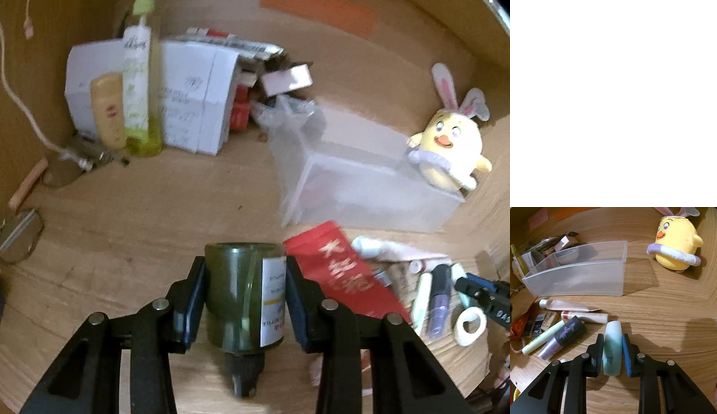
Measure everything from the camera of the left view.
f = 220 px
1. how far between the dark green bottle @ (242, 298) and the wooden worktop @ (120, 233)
~13.9 centimeters.
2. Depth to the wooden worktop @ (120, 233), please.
~16.8 centimeters.
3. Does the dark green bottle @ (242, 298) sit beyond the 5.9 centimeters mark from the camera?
Yes.
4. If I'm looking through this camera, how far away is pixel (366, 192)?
~18.6 centimeters.
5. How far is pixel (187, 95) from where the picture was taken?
~22.2 centimeters.
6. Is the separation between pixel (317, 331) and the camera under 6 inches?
Yes.
